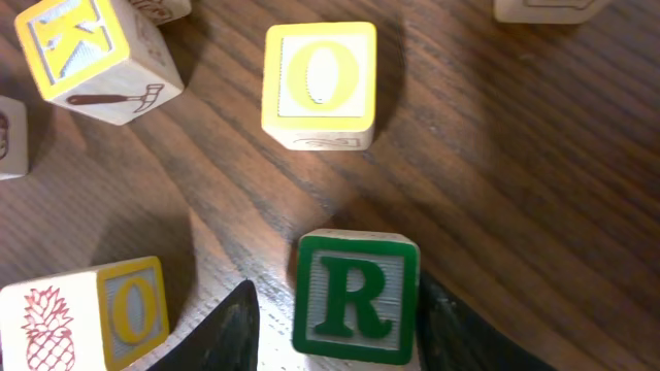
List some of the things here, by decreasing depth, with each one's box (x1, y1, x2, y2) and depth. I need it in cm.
1. yellow letter block: [15, 0, 184, 125], 9.6 cm
2. yellow letter block: [0, 257, 169, 371], 9.1 cm
3. yellow letter block: [262, 22, 376, 150], 8.8 cm

